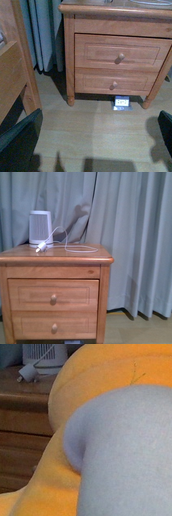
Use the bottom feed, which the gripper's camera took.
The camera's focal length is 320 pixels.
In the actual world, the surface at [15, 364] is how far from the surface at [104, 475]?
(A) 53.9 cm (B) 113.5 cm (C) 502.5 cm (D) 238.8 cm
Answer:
B
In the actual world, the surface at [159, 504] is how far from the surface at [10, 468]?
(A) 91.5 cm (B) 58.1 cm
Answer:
A
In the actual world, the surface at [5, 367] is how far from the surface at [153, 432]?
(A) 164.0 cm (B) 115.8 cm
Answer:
B
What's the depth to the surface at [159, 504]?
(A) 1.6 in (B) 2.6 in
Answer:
B
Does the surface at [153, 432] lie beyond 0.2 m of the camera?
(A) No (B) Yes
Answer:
A
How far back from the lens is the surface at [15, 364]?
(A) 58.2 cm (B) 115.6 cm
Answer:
B
